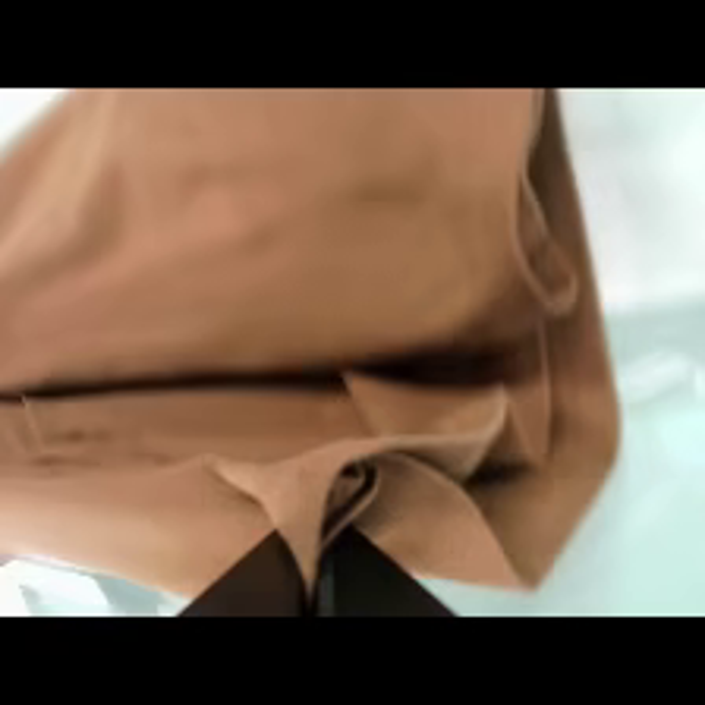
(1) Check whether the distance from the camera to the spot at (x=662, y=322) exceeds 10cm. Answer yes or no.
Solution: yes
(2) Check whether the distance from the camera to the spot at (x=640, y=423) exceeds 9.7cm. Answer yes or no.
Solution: yes
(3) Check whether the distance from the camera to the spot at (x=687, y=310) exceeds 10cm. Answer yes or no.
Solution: yes
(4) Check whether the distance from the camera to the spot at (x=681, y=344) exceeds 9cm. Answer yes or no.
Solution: yes
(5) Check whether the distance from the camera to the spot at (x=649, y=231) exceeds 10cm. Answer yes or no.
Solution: yes
